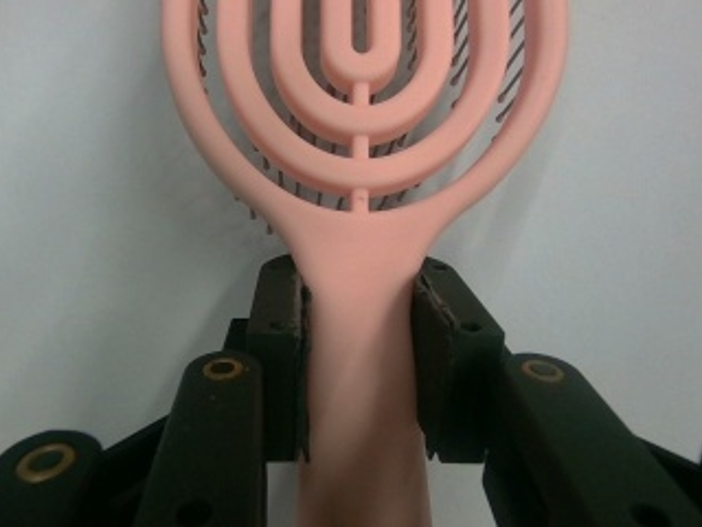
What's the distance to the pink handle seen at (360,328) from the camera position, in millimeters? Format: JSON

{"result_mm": 78}

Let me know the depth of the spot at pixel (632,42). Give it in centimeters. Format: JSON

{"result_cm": 13.6}

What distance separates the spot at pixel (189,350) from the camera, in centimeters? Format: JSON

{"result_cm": 11.2}

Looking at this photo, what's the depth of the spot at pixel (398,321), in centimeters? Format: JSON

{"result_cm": 7.9}

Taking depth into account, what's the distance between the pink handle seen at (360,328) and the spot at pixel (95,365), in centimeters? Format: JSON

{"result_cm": 7.2}

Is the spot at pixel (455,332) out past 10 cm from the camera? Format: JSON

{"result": false}

